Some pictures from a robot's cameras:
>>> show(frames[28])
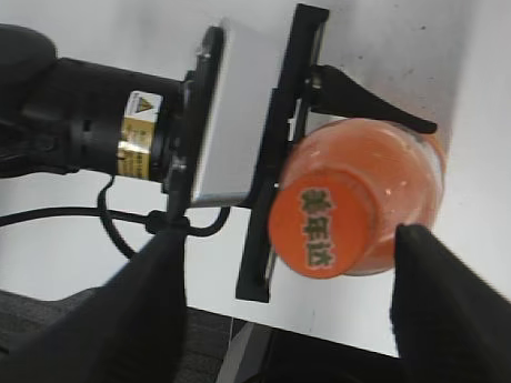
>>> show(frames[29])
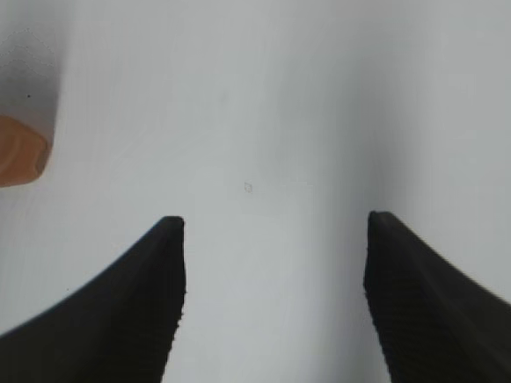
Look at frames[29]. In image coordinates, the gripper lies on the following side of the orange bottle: right.
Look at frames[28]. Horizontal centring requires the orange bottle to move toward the left.
